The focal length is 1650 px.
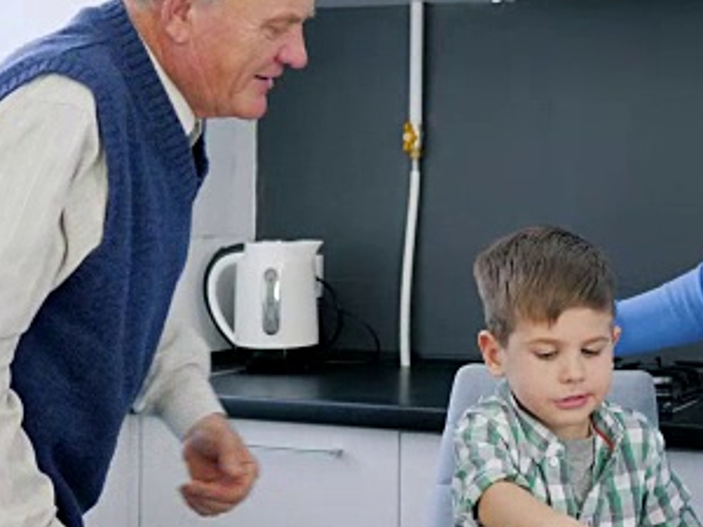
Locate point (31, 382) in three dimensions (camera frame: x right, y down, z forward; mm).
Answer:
(-310, 116, 1626)

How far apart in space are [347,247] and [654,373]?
791mm

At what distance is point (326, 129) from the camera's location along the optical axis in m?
3.42

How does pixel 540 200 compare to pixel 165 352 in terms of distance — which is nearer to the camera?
pixel 165 352

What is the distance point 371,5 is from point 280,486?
1067mm

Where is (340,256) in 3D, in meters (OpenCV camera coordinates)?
(-0.02, -0.01, 3.42)

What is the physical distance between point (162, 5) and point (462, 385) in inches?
30.4

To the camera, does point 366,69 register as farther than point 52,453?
Yes

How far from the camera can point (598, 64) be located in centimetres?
318

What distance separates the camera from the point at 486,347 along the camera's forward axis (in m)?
1.95

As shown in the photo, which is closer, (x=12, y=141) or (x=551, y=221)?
(x=12, y=141)

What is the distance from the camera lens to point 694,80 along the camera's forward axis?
3091 millimetres

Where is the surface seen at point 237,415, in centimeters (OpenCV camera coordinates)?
(-20, 26, 287)

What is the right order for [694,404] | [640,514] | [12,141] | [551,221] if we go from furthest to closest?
[551,221] > [694,404] > [640,514] > [12,141]

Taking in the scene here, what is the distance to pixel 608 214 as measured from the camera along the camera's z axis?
10.4 ft

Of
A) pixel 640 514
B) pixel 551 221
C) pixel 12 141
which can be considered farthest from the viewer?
pixel 551 221

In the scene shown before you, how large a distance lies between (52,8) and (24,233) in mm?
1739

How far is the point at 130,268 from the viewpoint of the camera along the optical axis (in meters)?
1.65

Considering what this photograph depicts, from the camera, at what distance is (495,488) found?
172 cm

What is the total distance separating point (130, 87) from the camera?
1.68m

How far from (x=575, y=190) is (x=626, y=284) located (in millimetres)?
213

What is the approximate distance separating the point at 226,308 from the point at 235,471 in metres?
1.49

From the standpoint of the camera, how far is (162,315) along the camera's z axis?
178 cm
